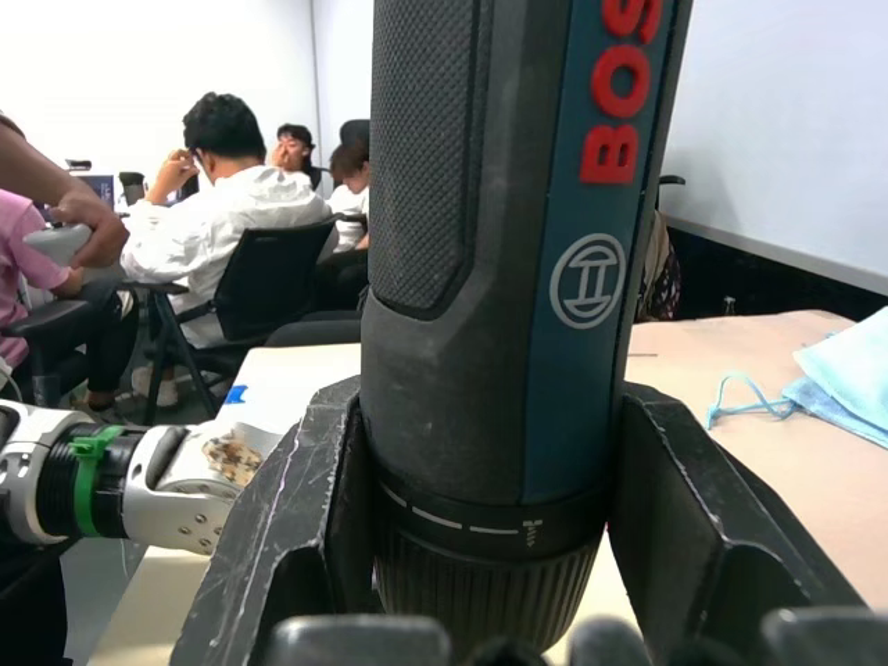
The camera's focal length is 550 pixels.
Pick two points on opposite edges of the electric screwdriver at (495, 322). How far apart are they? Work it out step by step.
Real span ≈ 3.4 cm
Endpoints: (364, 318), (629, 328)
Span in the image = √((629 - 364)² + (328 - 318)²) = 265 px
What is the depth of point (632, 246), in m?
0.065
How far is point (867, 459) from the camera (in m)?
0.436
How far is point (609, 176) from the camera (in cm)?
6.1
